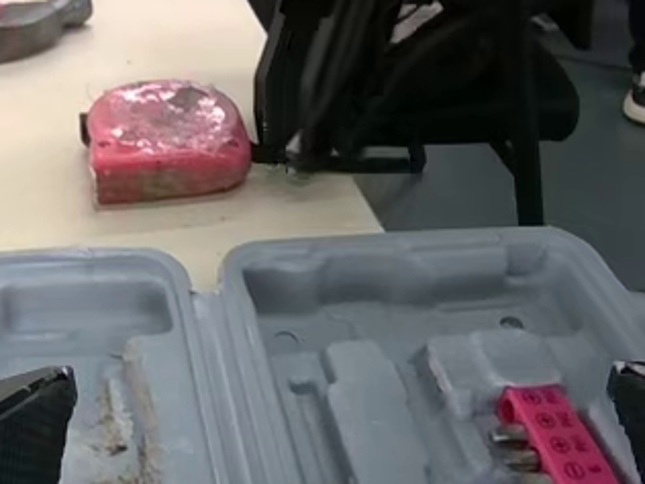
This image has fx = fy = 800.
To grasp the tape measure, the gripper must open about 2.3 in.
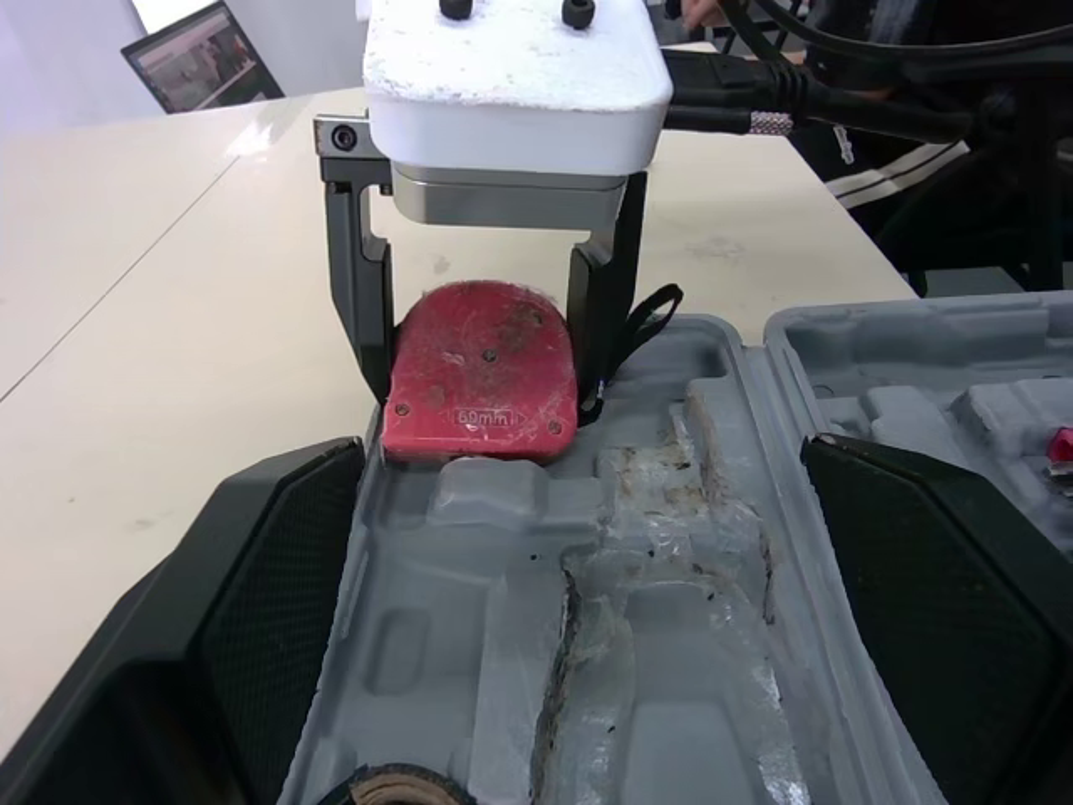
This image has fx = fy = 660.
To grasp the red tape measure, the gripper must open about 2.2 in.
